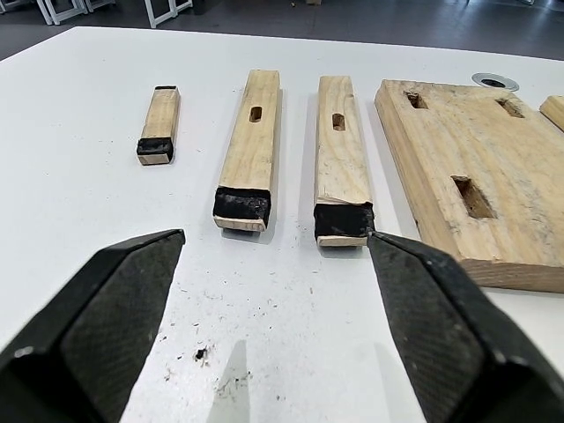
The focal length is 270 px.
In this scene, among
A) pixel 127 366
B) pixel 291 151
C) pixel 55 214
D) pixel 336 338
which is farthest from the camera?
pixel 291 151

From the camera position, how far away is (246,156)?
203 mm

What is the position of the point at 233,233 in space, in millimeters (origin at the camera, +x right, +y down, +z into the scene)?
(-34, 6, 179)

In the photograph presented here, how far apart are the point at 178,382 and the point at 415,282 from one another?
11.4 centimetres

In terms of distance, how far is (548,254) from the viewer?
14.0 cm

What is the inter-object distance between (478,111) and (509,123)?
0.03 m

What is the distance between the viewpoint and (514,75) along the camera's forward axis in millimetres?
369

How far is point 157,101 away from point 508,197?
0.31 m

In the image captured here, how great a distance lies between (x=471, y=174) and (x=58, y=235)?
28.0 cm

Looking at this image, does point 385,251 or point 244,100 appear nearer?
point 385,251

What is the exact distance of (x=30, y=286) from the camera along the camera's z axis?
152 millimetres

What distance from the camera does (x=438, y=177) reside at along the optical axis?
18.0 centimetres

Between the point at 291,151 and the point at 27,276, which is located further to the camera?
the point at 291,151

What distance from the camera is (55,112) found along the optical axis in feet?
0.92

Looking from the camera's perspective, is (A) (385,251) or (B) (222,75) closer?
(A) (385,251)

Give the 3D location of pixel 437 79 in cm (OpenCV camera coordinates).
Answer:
(20.2, -19.2, 35.2)

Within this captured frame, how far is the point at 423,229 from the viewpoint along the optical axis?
0.18 metres

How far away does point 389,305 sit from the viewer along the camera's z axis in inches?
3.19

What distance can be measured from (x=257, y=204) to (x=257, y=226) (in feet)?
0.05

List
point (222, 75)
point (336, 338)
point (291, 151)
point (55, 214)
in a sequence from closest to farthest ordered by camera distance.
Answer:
point (336, 338), point (55, 214), point (291, 151), point (222, 75)

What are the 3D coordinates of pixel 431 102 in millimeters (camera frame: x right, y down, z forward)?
(142, -118, 257)

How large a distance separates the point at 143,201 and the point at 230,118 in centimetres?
13.3

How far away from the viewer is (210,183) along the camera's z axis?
21.1 cm
